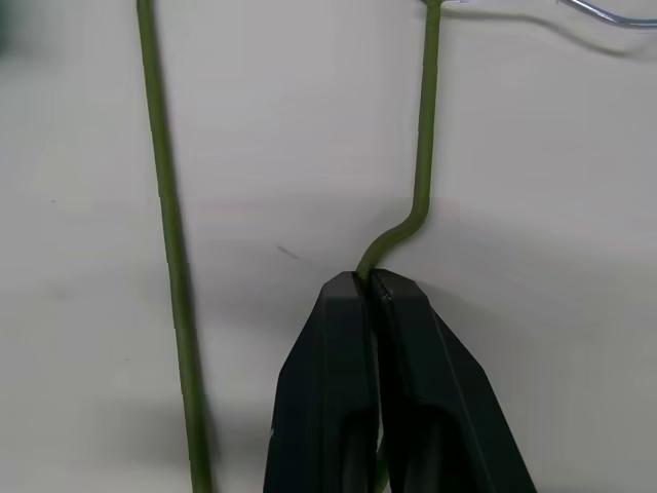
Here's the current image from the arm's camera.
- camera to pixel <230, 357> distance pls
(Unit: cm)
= 10.2
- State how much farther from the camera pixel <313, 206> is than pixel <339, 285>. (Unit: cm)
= 2.1
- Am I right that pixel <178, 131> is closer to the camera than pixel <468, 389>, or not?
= no
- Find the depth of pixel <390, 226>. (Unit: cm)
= 10.4
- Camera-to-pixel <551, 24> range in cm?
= 11.3
